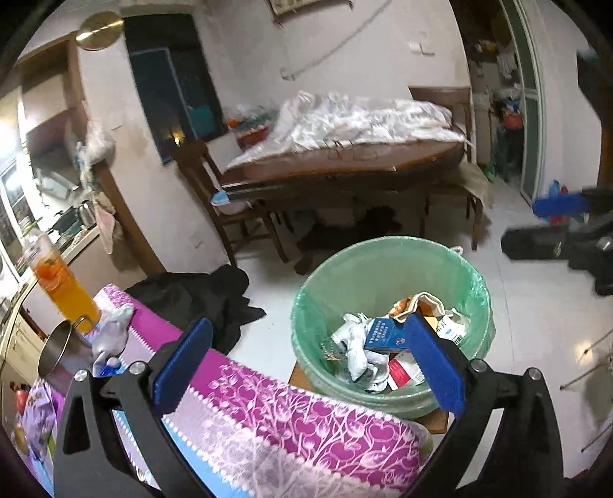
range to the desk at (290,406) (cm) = 19.2
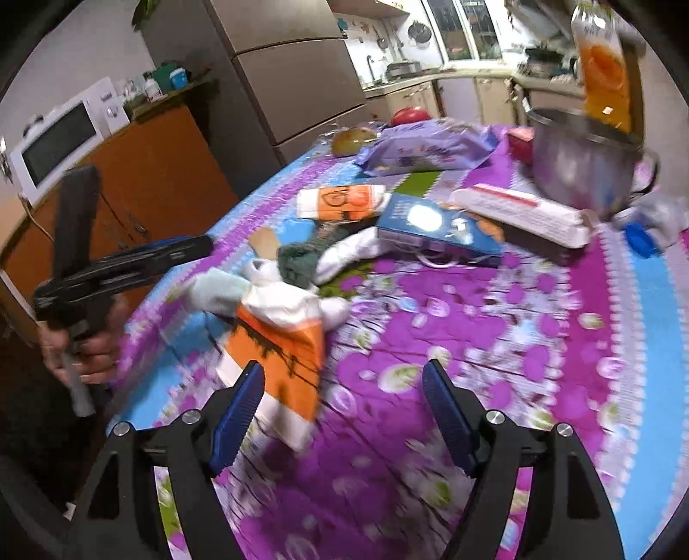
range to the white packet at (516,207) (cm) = 16.7
